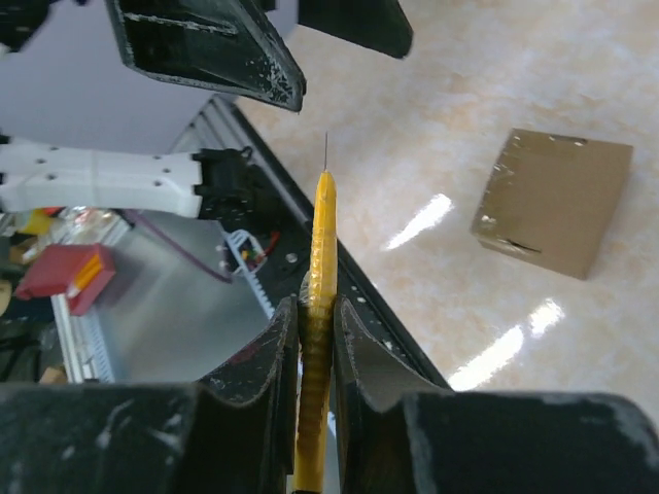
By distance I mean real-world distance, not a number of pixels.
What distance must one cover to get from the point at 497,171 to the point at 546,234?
0.076 metres

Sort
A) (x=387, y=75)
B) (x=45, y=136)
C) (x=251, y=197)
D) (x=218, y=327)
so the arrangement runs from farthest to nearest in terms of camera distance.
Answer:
(x=45, y=136), (x=218, y=327), (x=387, y=75), (x=251, y=197)

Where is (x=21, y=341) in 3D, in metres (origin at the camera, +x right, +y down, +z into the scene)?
(-1.909, 0.562, 2.468)

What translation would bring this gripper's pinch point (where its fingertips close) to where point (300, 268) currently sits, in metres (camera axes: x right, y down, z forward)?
(-0.037, 0.004, 0.410)

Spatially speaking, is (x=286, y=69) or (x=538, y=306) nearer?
(x=286, y=69)

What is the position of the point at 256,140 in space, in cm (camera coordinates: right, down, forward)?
(-12.1, -18.4, 67.3)

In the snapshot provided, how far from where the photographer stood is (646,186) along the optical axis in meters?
0.373

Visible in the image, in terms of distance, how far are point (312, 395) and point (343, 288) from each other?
15.68 inches

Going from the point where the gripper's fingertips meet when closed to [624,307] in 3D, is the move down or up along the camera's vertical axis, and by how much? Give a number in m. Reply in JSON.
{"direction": "down", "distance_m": 0.031}

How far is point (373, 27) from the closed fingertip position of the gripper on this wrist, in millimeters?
153

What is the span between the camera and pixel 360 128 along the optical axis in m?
0.563

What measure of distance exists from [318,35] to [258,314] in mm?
455

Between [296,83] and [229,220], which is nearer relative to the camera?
[296,83]

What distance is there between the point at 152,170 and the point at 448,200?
34.2cm

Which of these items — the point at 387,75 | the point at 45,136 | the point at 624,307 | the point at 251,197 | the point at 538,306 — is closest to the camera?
the point at 624,307

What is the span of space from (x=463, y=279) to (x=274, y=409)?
1.345 ft

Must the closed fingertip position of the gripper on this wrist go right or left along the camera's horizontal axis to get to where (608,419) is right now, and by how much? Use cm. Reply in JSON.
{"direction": "right", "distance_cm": 2.7}

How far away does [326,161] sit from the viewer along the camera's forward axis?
58.3 centimetres

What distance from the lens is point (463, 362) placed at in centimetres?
42.3

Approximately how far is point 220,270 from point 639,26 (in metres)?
0.602

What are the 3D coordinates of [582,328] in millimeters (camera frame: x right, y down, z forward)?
(237, 74, 375)

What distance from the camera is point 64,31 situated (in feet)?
1.883

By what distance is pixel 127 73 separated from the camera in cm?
65.6

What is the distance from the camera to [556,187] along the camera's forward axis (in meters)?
0.357

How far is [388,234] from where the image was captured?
0.504 m

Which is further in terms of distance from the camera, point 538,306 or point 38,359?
point 38,359

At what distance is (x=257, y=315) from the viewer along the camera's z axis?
58.3 cm
